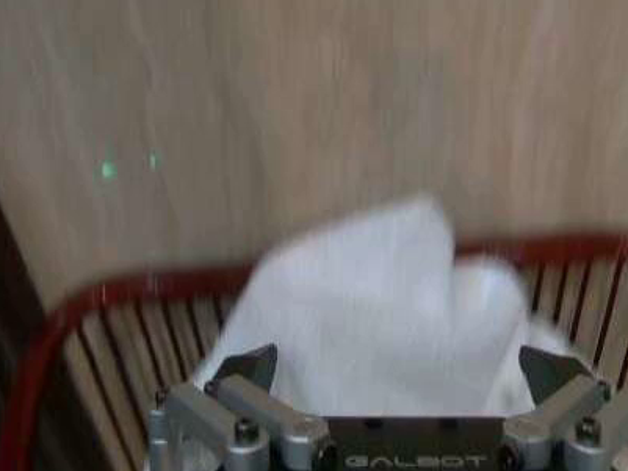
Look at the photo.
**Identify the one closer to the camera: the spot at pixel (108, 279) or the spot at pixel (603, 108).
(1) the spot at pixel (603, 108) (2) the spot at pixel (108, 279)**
1

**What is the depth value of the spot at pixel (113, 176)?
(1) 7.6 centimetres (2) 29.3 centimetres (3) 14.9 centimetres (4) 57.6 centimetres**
2

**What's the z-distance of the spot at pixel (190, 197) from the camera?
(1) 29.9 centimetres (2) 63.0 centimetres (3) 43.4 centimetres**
1

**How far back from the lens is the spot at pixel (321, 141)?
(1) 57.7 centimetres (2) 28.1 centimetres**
2

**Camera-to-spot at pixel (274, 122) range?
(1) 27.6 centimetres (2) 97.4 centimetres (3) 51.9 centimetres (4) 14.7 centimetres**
1

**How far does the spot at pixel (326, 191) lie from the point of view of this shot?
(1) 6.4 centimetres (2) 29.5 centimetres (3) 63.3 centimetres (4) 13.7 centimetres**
2

